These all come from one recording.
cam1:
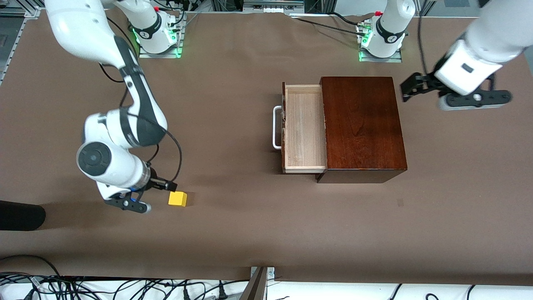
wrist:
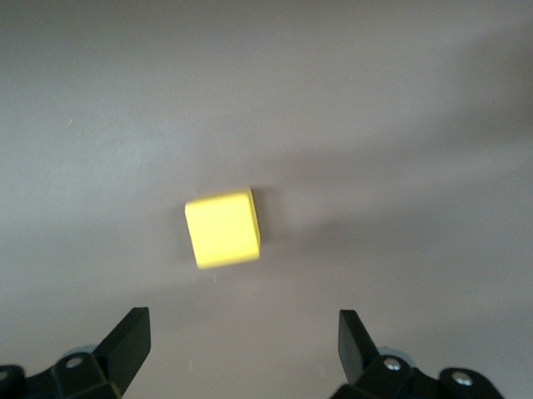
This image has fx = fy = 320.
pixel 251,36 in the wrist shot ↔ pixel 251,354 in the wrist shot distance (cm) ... 29.3
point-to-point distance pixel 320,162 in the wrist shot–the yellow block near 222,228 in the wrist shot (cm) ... 10.7
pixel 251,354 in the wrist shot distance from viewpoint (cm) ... 31.5
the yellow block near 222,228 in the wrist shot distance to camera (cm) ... 24.3
